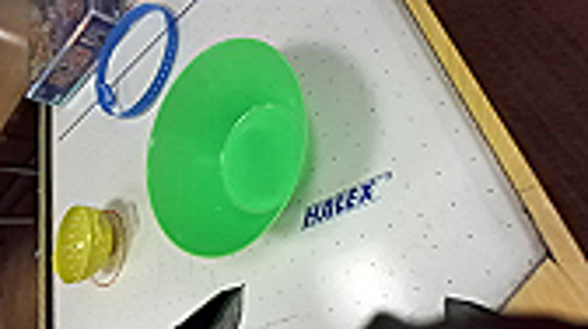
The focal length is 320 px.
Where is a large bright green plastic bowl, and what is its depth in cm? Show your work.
Location: (229, 141)
Edge pixels: (148, 147), (302, 147)
Size in the image = 302 - 148 = 154 px
Physical size ≈ 17.0 cm
Distance from the camera = focal length * physical size / size in the image = 320 * 17.0 / 154 = 35.3 cm
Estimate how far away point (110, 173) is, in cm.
51.4
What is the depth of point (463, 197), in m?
0.226
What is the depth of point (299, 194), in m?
0.304
